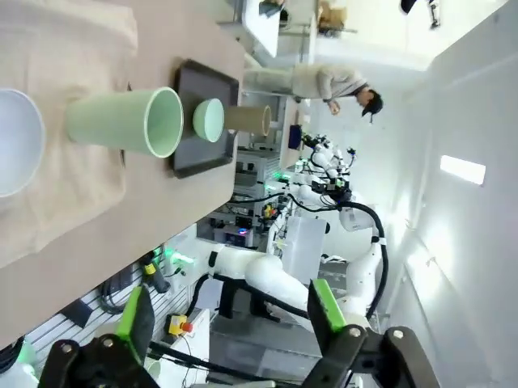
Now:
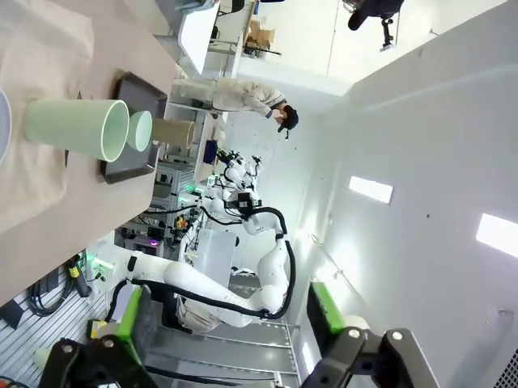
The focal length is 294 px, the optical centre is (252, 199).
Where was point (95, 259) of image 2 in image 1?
[175, 253]
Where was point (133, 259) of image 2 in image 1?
[214, 254]
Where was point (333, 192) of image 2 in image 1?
[424, 174]
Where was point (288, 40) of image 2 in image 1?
[361, 16]
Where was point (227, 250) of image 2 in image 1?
[317, 238]
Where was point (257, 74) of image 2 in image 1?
[336, 54]
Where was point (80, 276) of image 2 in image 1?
[157, 273]
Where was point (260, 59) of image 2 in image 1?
[336, 39]
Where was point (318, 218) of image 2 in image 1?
[411, 201]
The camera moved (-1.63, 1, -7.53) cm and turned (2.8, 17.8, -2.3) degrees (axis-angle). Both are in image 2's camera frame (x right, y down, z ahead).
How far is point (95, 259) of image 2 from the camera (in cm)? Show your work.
Same point in image 1: (175, 253)
Lens distortion: too large to triangulate
Depth by eye ≈ 94.9 cm
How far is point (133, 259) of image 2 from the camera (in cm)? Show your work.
Same point in image 1: (214, 254)
Lens distortion: too large to triangulate
Depth by eye ≈ 100.0 cm
